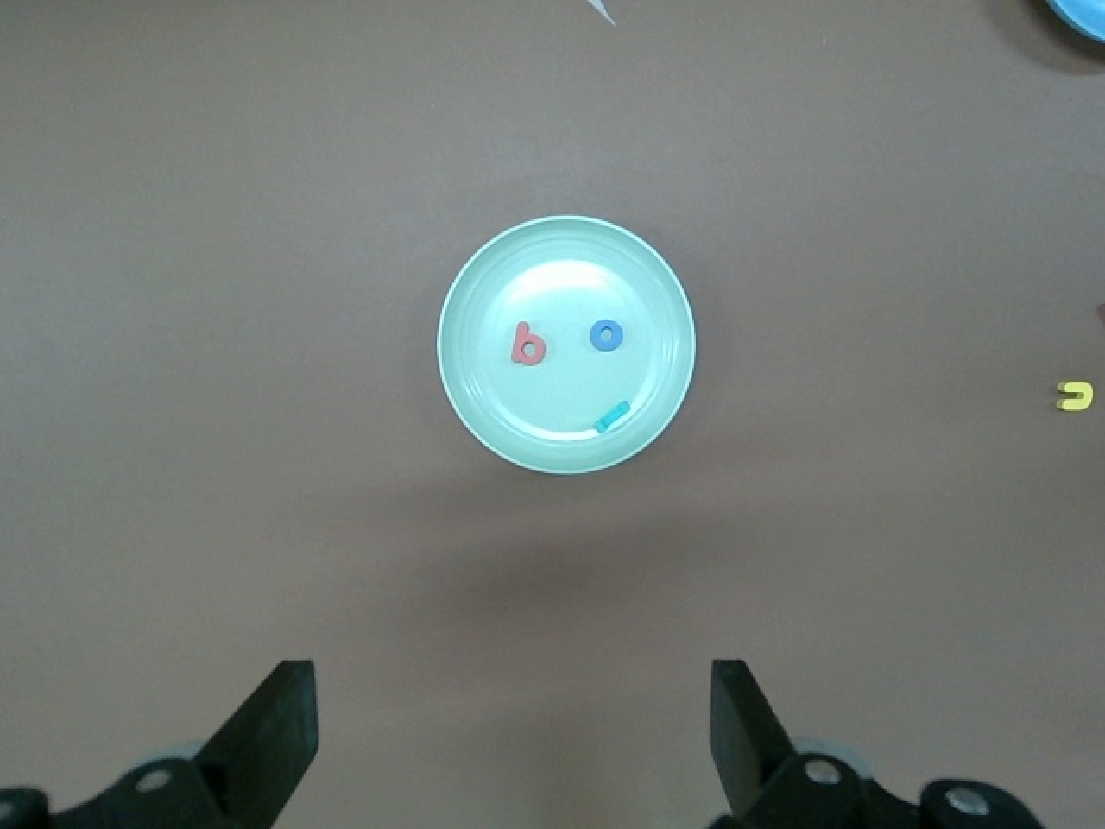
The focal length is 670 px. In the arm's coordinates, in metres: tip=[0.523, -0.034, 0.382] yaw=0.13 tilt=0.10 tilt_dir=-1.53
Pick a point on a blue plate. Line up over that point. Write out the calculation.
Blue plate: at (565, 332)
Going straight down, the gripper lands at: (549, 411)
Offset right in the image ≈ 0.014 m
Offset up in the image ≈ 0.062 m
Image right, in the arm's axes = (cos(yaw), sin(yaw)) = (cos(0.13), sin(0.13)) = (0.992, 0.130)
Image up, in the arm's axes = (-sin(yaw), cos(yaw)) = (-0.130, 0.992)
Move = offset right × image right + offset up × image up = 0.014 × (0.992, 0.130) + 0.062 × (-0.130, 0.992) = (0.006, 0.063) m
Goal = tip + move = (0.523, -0.034) + (0.006, 0.063) = (0.529, 0.029) m
Length of the move = √(0.006² + 0.063²) = 0.063 m
Lined up before moving (within 0.02 m)? 0.063 ≥ 0.02, so no
